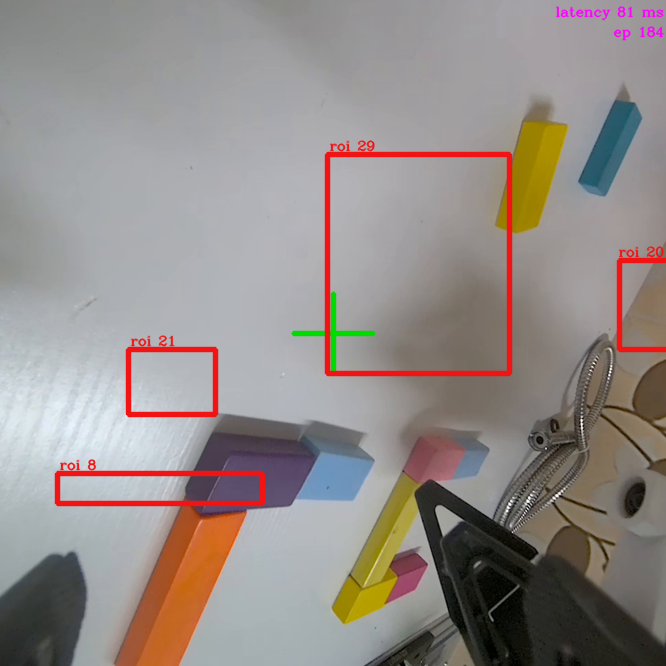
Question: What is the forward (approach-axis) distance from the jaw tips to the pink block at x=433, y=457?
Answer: 20.0 cm.

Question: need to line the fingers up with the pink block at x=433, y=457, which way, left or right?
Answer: Right.

